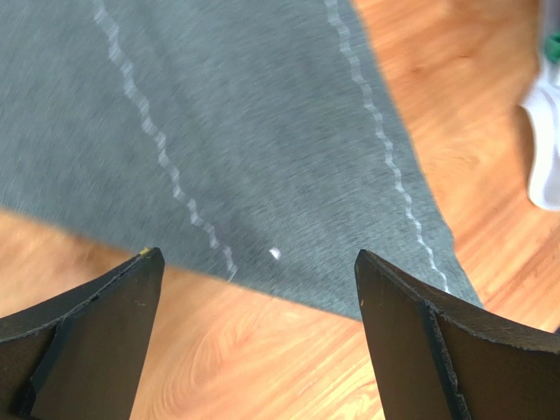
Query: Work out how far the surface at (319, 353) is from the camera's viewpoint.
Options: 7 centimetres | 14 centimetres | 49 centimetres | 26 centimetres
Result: 26 centimetres
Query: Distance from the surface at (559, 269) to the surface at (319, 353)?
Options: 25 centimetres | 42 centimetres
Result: 25 centimetres
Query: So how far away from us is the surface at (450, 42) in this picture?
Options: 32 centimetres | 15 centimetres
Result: 32 centimetres
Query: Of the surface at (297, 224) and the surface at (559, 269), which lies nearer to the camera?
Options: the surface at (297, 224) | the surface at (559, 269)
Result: the surface at (297, 224)
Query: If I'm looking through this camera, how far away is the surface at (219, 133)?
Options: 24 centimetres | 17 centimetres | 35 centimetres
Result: 24 centimetres
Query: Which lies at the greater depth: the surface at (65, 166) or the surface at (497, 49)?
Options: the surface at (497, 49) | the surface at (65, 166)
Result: the surface at (497, 49)
